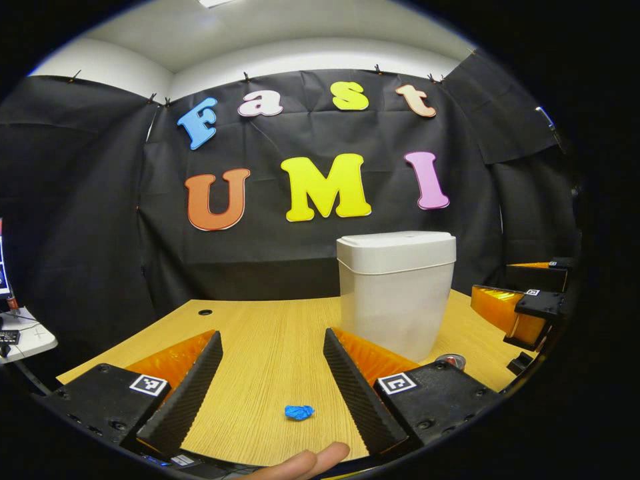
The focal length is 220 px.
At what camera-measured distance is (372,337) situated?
292mm

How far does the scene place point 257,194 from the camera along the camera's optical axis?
793mm

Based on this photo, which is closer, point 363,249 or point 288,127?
point 363,249

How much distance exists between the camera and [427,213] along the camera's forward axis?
2.638 feet

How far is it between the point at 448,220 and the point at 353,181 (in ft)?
1.452

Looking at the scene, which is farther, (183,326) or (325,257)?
(325,257)

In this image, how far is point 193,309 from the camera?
0.598m

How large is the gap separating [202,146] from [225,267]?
2.157 feet

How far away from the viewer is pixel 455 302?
0.570 m

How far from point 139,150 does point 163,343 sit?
3.229ft

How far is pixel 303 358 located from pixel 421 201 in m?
0.769

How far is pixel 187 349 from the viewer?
9.2 cm

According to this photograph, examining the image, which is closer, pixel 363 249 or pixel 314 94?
pixel 363 249

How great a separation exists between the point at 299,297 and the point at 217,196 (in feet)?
1.861

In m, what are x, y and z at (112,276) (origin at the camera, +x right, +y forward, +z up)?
(-0.808, 0.529, -0.162)

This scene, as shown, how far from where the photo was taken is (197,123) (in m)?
0.788

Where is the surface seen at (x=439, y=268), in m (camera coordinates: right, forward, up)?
(0.183, 0.285, -0.045)

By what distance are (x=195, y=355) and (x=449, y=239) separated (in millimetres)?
342

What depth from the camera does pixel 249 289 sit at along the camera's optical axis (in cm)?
75.9

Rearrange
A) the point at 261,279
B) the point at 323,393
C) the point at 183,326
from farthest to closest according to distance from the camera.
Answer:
the point at 261,279 → the point at 183,326 → the point at 323,393

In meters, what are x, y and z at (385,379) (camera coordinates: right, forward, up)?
(0.034, 0.074, -0.070)

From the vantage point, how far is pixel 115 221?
1.845 ft

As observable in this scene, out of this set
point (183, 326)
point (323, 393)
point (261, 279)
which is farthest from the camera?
point (261, 279)
